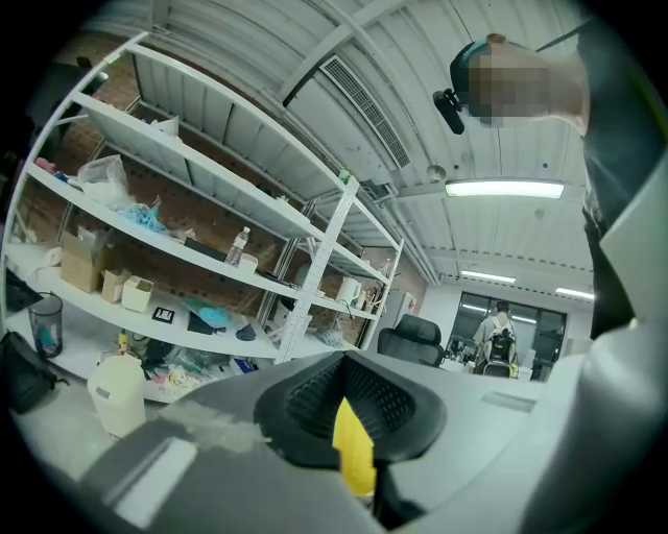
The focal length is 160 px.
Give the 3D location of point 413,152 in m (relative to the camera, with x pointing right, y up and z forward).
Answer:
(0.865, 1.330, 1.438)

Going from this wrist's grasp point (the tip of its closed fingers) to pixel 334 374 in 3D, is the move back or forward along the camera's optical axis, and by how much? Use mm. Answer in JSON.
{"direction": "back", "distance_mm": 20}

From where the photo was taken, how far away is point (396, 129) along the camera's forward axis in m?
1.26

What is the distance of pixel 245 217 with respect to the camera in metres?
1.14

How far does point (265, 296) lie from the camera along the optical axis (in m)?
1.34

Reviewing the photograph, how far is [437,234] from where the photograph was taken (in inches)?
106.49

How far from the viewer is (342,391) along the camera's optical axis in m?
0.10

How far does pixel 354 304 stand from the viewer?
4.949 feet

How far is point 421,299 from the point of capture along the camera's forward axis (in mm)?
4534

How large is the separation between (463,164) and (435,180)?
1.442 ft

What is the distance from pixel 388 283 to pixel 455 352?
4.17m

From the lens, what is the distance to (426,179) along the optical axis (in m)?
1.73

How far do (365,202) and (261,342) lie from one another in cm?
209.8

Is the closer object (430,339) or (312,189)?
(430,339)

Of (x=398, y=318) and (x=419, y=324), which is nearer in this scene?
(x=419, y=324)

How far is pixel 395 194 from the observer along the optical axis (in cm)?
190.5

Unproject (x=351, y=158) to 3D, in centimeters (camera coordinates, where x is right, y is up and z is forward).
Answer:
(15.1, 122.1, 150.0)

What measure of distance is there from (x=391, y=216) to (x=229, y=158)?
2.10 metres

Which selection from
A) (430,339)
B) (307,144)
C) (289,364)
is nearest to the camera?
(289,364)

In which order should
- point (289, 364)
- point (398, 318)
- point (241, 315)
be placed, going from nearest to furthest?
1. point (289, 364)
2. point (241, 315)
3. point (398, 318)

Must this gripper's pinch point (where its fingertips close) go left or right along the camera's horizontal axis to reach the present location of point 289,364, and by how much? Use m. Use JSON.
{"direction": "left", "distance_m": 0.036}

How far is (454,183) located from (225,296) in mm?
2353

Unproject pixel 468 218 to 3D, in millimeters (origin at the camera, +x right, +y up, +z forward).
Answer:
(2034, 804, 1976)

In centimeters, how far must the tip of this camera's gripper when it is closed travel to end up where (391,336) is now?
108.4

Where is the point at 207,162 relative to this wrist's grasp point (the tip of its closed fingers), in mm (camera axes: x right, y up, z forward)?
(-595, 542, 397)

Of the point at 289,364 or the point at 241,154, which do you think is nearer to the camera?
the point at 289,364

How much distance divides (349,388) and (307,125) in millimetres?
1928
